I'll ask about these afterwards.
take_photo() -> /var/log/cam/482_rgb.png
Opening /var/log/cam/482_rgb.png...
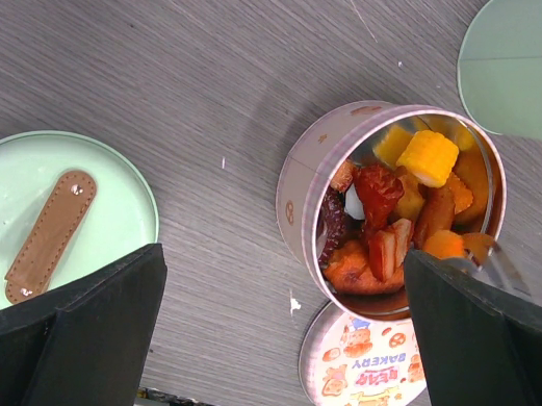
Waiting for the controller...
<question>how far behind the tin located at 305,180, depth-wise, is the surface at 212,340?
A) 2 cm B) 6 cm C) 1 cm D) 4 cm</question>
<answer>B</answer>
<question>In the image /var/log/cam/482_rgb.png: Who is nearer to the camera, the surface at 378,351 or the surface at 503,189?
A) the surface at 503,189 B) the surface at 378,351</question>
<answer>A</answer>
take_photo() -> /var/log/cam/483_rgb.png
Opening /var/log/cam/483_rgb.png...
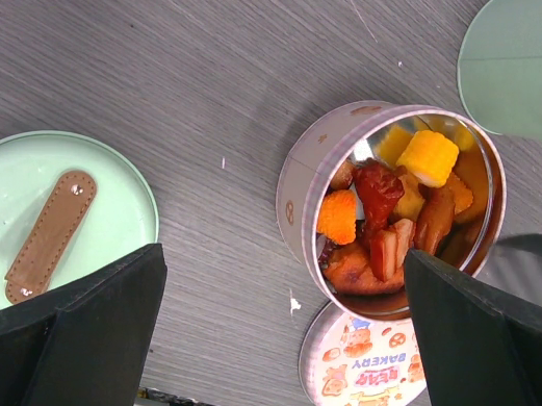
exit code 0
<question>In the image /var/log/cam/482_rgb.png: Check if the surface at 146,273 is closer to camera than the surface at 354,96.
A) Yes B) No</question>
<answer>A</answer>
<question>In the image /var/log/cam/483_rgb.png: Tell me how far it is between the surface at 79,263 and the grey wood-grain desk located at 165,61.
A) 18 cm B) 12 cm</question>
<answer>B</answer>
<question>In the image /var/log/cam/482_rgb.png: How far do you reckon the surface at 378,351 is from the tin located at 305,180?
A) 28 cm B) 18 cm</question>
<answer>B</answer>
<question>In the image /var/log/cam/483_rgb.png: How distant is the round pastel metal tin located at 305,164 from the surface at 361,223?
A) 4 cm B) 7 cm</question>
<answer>B</answer>
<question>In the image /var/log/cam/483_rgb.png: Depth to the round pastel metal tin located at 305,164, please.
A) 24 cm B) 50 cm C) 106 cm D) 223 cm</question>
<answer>A</answer>
